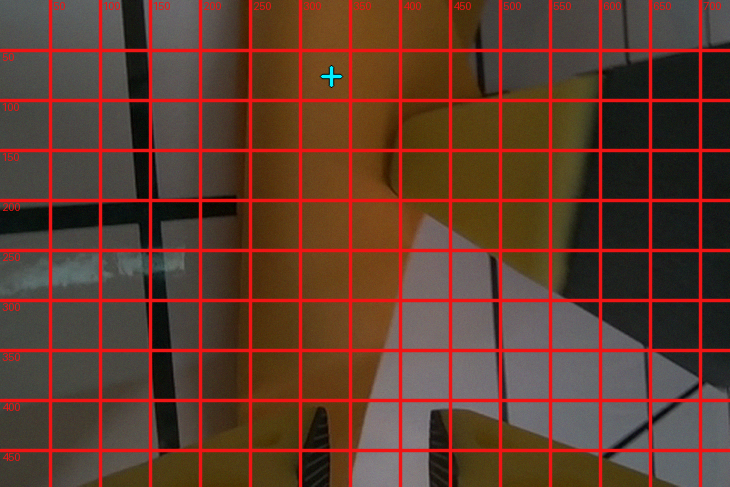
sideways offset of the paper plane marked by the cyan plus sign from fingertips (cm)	left 1.0
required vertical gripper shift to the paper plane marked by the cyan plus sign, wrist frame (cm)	up 4.3
